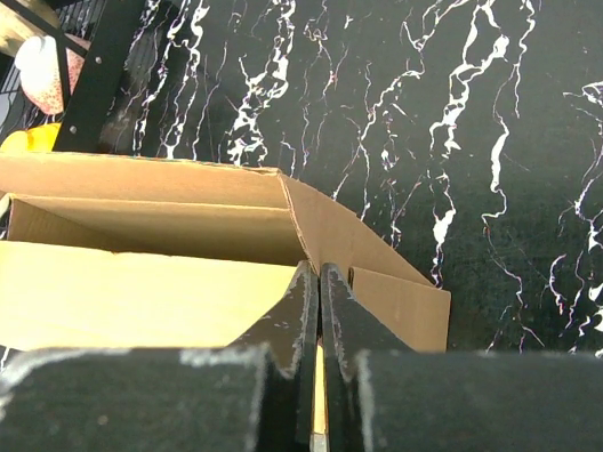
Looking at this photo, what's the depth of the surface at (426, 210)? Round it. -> 35 centimetres.
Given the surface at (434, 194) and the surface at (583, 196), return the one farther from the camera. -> The surface at (434, 194).
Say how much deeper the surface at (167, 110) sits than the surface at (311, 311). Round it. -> 44 centimetres.
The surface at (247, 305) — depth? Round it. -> 18 centimetres.
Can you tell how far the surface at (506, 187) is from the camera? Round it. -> 33 centimetres.
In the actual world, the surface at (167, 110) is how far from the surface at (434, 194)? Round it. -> 35 centimetres.
